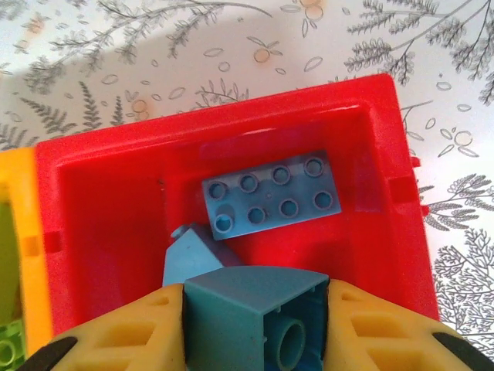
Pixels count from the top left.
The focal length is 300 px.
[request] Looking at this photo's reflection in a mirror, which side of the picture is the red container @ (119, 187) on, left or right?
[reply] right
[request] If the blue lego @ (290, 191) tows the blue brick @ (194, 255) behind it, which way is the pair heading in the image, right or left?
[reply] right
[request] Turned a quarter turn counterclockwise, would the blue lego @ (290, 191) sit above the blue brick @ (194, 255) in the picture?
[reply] yes
